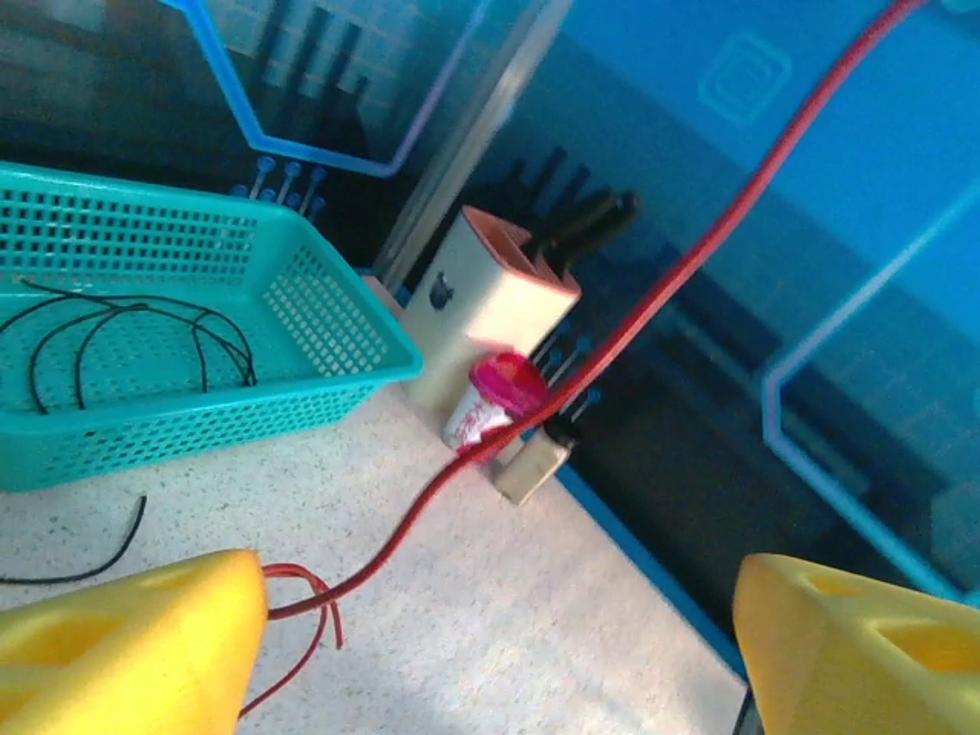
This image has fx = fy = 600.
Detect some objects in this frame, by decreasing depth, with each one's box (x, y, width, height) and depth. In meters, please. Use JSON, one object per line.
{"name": "white knife block", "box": [401, 207, 179, 211], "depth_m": 0.624}
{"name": "teal plastic basket", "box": [0, 164, 423, 328], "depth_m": 0.618}
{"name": "white pink-lidded container", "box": [443, 352, 105, 100], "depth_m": 0.616}

